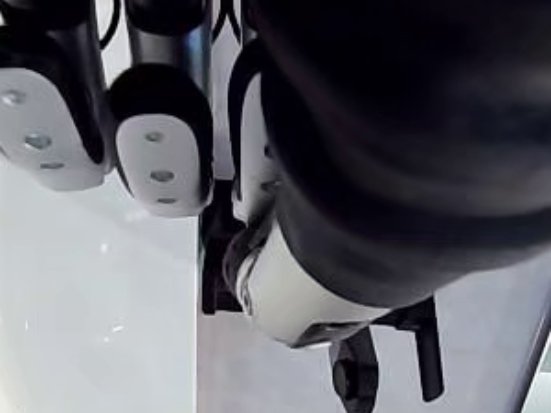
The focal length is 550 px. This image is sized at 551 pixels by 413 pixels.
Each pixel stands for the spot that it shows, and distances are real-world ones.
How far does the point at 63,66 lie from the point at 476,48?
0.070 metres

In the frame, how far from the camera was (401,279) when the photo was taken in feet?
0.253

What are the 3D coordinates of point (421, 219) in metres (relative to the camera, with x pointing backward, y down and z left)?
(-0.065, 0.002, -0.017)

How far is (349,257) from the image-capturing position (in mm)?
75

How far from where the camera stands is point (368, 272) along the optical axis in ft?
0.251

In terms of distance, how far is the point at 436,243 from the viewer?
0.067m

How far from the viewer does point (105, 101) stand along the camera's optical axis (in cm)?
10.3

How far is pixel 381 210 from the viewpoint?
6.6cm

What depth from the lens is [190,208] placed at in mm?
127

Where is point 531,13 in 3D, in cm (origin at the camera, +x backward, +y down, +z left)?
(-4.6, -1.5, -2.1)

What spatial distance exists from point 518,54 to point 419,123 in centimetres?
1.0

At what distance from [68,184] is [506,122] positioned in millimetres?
100

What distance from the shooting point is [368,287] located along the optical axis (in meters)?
0.082

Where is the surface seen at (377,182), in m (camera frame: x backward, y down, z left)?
(-0.064, -0.002, -0.012)

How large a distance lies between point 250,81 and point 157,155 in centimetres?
3.1

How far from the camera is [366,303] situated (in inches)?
3.52
